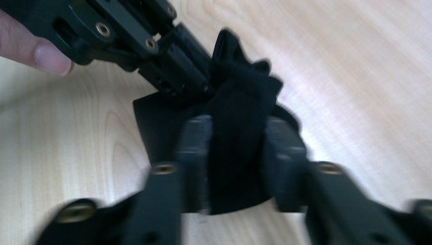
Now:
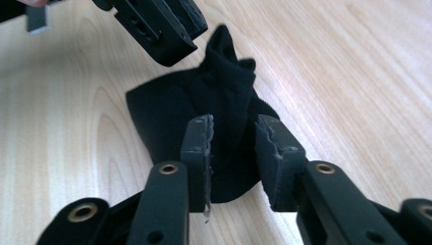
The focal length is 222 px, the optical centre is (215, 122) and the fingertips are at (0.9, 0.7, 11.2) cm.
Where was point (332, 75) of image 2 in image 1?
[375, 75]
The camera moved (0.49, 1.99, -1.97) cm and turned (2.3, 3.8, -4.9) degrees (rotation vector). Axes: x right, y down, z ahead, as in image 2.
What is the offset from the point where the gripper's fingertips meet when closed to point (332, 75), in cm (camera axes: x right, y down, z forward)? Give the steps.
Match in image 1: (375, 75)
Lens distortion: small
Corrected for the turn = (375, 75) rotated by (-2.3, -3.8, 4.9) degrees = (356, 99)
Shift in x = 356 - 332 = 24 px
Pixels from centre = 356 - 215 = 141 px
Depth = (focal length · move right - pixels from centre · move ahead) / shift = (222 · 0.49 - 141 · (-1.97)) / 24 = (108.78 - (-277.77)) / 24 = 386.55 / 24 = 16.1 cm
Right of the camera = (x - centre x) · depth / focal length = (332 - 215) · 16.1 / 222 = 8.5 cm
Down from the camera = (y - centre y) · depth / focal length = (75 - 122) · 16.1 / 222 = -3.4 cm
Offset = (right, down, depth) - fingertips = (8.5, -3.4, 16.1) - (0.9, 0.7, 11.2) = (7.6, -4.1, 4.9) cm
Between the fingers? no
